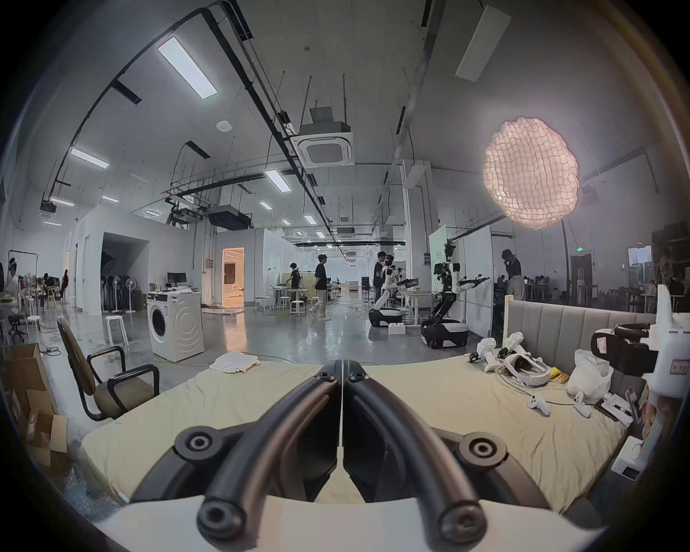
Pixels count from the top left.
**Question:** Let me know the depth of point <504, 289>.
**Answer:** 3053 mm

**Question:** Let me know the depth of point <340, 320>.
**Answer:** 5196 mm

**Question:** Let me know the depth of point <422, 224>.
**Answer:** 6084 mm

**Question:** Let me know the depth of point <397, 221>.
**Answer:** 7325 mm

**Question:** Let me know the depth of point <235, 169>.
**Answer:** 5648 mm

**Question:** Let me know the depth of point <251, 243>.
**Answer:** 6876 mm

